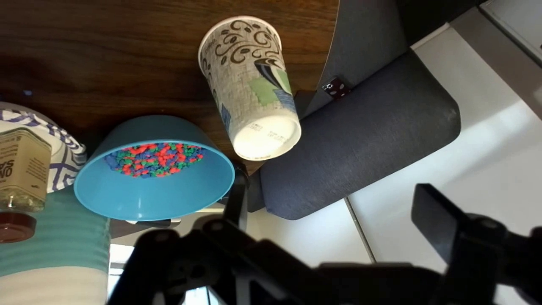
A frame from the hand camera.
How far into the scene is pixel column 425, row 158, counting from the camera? I'd estimate 134 cm.
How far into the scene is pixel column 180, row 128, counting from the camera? I'd estimate 34 cm.
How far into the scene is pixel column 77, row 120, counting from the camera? I'd estimate 34 cm.
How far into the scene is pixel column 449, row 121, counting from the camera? I'd estimate 114 cm.
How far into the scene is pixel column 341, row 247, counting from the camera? I'd estimate 138 cm.
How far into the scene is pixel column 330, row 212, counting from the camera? I'd estimate 147 cm.
